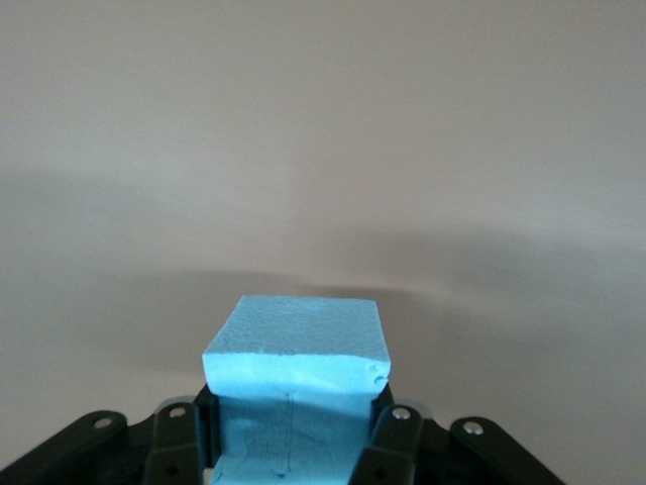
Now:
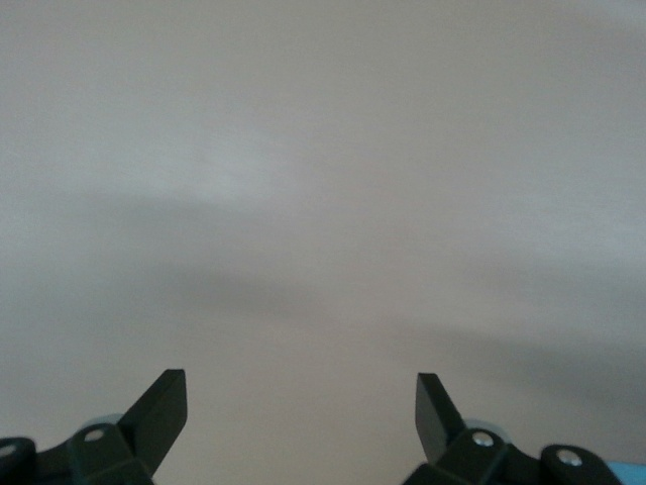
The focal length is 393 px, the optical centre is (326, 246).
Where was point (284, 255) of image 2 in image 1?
[438, 371]
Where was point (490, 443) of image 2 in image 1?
on the gripper
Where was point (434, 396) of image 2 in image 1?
on the gripper
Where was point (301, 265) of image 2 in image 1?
[465, 386]
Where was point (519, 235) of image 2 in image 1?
out of view
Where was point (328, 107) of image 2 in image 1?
[516, 145]
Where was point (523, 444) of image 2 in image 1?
on the gripper
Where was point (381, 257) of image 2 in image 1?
[588, 372]
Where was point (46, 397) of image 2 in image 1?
out of view
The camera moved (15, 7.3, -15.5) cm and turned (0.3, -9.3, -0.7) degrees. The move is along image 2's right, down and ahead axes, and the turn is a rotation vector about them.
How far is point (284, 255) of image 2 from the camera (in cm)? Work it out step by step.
Match in image 1: (438, 371)
Lens distortion: small
Without the rotation = (438, 371) rotated by (-0.3, 9.3, 0.7) degrees = (510, 383)
Shift in x = 510 − 284 = 226 px
Pixels from centre = 510 − 326 = 184 px
Depth = (focal length × move right − pixels from centre × move ahead) / shift = (393 × 15 − 184 × (-15.5)) / 226 = (5895 − (-2852)) / 226 = 8747 / 226 = 38.7 cm
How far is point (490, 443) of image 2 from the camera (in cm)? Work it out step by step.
Match in image 1: it moves with the camera, so can't triangulate
Estimated depth ≈ 10.2 cm
